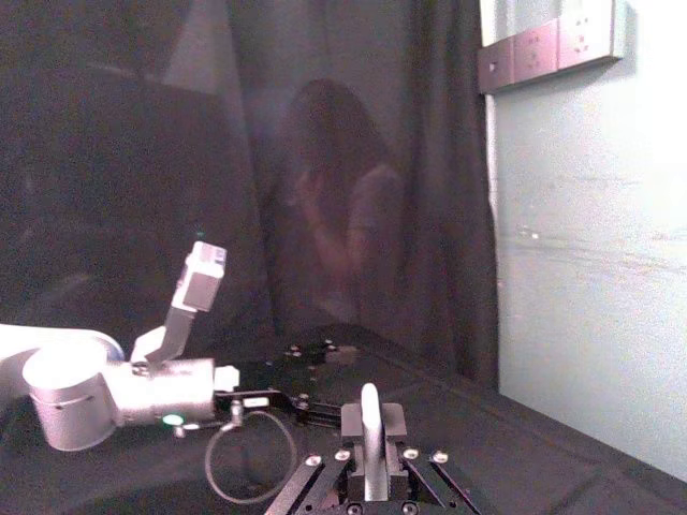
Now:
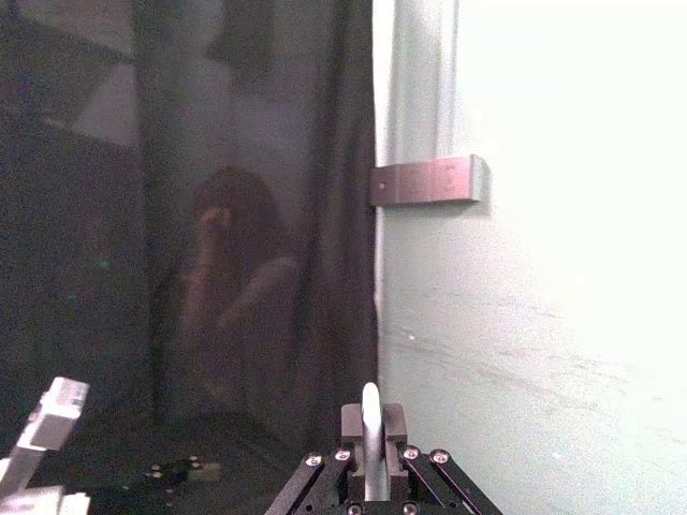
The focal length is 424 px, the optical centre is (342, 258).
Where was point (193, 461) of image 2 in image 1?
[329, 344]
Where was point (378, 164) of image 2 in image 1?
[486, 43]
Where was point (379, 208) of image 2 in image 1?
[489, 96]
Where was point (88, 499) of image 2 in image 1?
[237, 371]
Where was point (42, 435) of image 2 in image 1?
[192, 294]
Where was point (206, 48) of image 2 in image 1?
out of view
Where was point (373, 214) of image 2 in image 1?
[482, 103]
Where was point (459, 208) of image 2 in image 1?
[594, 73]
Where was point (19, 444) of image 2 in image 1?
[173, 304]
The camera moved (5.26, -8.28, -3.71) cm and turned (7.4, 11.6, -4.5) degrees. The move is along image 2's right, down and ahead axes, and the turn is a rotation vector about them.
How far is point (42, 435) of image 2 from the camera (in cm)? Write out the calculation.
In image 1: (192, 294)
Lens distortion: small
With the camera's turn undone = (192, 294) rotated by (-7.4, -11.6, 4.5) degrees = (77, 340)
Parallax in y = 340 - 435 = -95 px
Pixels from centre = 340 - 258 = 82 px
Depth = (focal length * move down - pixels from centre * move ahead) / parallax = (424 * (-8.28) - 82 * (-3.71)) / (-95) = (-3510.72 - (-304.22)) / (-95) = -3206.5 / (-95) = 33.8 cm
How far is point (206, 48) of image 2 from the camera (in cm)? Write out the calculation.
In image 1: out of view, so can't triangulate
Estimated depth: about 80.8 cm
